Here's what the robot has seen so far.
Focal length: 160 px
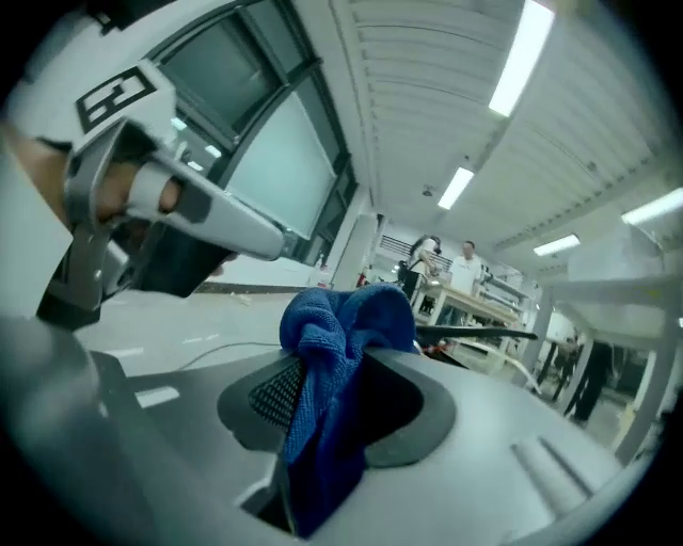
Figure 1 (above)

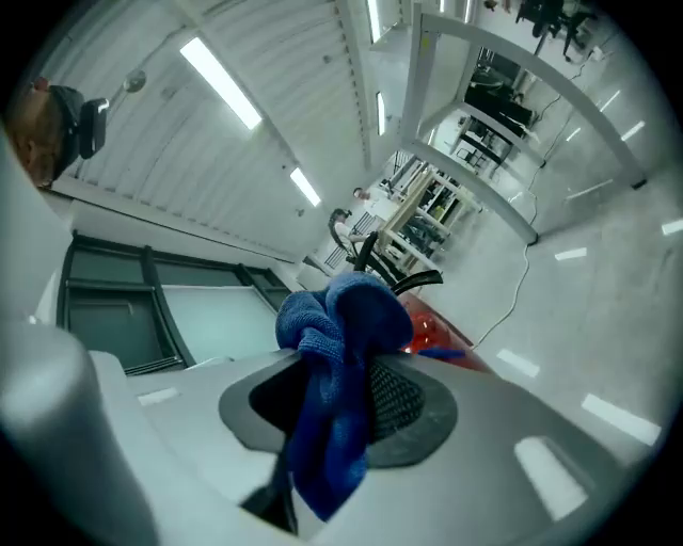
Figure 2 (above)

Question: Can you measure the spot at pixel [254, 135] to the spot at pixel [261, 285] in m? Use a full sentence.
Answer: The real-world distance between the spot at pixel [254, 135] and the spot at pixel [261, 285] is approximately 2.58 metres.

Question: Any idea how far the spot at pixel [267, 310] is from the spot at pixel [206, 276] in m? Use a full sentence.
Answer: The distance separating the spot at pixel [267, 310] and the spot at pixel [206, 276] is roughly 1.07 metres.

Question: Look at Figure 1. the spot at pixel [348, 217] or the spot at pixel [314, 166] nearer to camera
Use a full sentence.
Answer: Comparing the spot at pixel [348, 217] with the spot at pixel [314, 166], the nearer to the camera is the spot at pixel [314, 166].

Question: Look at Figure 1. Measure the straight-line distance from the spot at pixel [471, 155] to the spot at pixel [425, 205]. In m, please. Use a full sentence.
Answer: The spot at pixel [425, 205] lies at a distance from the spot at pixel [471, 155] of about 1.81 metres.

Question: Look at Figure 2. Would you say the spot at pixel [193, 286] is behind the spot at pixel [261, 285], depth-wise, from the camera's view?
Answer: no

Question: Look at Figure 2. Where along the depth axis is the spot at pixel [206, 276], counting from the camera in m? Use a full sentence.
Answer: Looking through the camera, the spot at pixel [206, 276] is about 2.01 metres away.

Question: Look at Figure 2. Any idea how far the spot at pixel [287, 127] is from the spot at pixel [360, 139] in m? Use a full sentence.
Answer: The segment joining the spot at pixel [287, 127] and the spot at pixel [360, 139] has a length of 2.10 metres.

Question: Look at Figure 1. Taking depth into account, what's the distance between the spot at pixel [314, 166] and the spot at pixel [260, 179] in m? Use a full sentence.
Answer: The spot at pixel [314, 166] and the spot at pixel [260, 179] sit about 0.98 metres from each other.

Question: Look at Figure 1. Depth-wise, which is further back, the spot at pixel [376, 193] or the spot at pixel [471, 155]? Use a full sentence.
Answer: Ranking the spot at pixel [376, 193] and the spot at pixel [471, 155] by depth, the farther comes out as the spot at pixel [376, 193].

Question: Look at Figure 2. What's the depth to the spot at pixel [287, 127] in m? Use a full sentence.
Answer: The spot at pixel [287, 127] appears at a camera distance of 1.92 metres.

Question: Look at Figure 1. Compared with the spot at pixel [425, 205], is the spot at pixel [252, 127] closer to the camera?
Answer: yes

